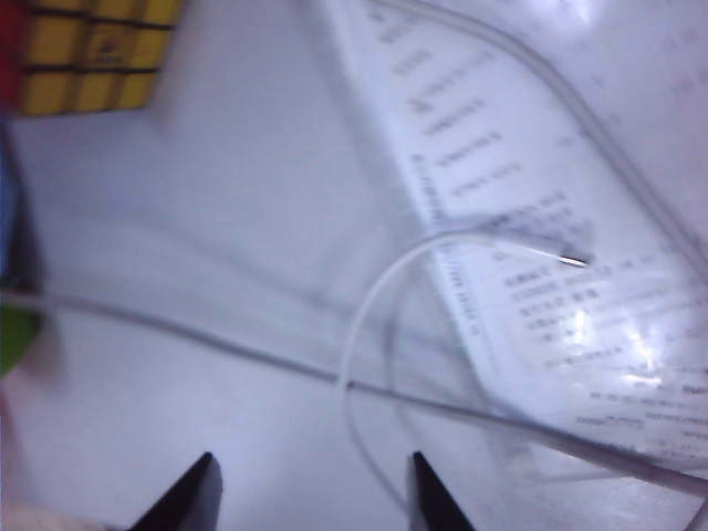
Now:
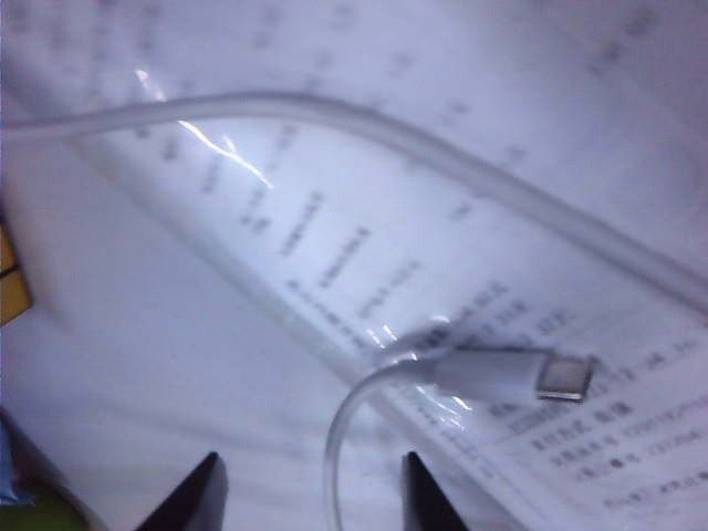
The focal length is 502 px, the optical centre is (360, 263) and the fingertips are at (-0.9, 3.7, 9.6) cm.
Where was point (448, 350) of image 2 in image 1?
[505, 231]
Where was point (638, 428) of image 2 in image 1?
[596, 309]
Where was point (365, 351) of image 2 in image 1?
[440, 220]
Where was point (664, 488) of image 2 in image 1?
[590, 356]
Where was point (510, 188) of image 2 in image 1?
[605, 138]
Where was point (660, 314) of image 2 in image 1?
[645, 236]
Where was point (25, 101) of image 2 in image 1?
out of view
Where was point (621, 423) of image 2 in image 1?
[587, 303]
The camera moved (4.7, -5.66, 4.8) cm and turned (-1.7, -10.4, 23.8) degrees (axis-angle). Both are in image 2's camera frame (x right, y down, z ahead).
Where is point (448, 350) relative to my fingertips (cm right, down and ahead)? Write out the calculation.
Match in image 1: (505, 231)
Lens distortion: small
With the camera's turn undone = (505, 231) rotated by (1.7, 10.4, -23.8) degrees = (577, 134)
Parallax in y = 134 - 350 = -216 px
Pixels from centre = 134 - 263 = -129 px
Depth = (focal length * move down - pixels from centre * move ahead) / parallax = (502 * (-5.66) - (-129) * 4.8) / (-216) = (-2841.32 - (-619.2)) / (-216) = -2222.12 / (-216) = 10.3 cm
Right of the camera = (x - centre x) * depth / focal length = (448 - 360) * 10.3 / 502 = 1.8 cm
Down from the camera = (y - centre y) * depth / focal length = (350 - 263) * 10.3 / 502 = 1.8 cm
Offset = (right, down, depth) - fingertips = (1.8, 1.8, 10.3) - (-0.9, 3.7, 9.6) = (2.7, -1.9, 0.7) cm
Would closing now pinch that exact spot? no
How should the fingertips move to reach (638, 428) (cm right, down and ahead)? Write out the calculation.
Match in image 1: (596, 309)
Lens distortion: small
With the camera's turn undone = (596, 309) rotated by (1.7, 10.4, -23.8) degrees = (712, 168)
Parallax in y = 168 - 428 = -260 px
Pixels from centre = 168 - 263 = -95 px
Depth = (focal length * move down - pixels from centre * move ahead) / parallax = (502 * (-5.66) - (-95) * 4.8) / (-260) = (-2841.32 - (-456)) / (-260) = -2385.32 / (-260) = 9.2 cm
Right of the camera = (x - centre x) * depth / focal length = (638 - 360) * 9.2 / 502 = 5.1 cm
Down from the camera = (y - centre y) * depth / focal length = (428 - 263) * 9.2 / 502 = 3.0 cm
Offset = (right, down, depth) - fingertips = (5.1, 3.0, 9.2) - (-0.9, 3.7, 9.6) = (6.0, -0.7, -0.4) cm
Would closing now pinch that exact spot? no
